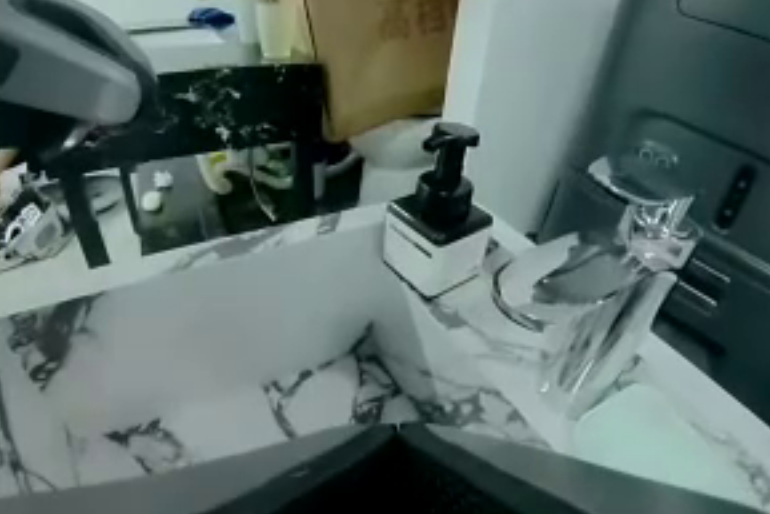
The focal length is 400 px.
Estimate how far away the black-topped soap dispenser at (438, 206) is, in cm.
31.6
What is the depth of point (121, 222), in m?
1.63
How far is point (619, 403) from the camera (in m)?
0.24
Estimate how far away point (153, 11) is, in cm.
250.2
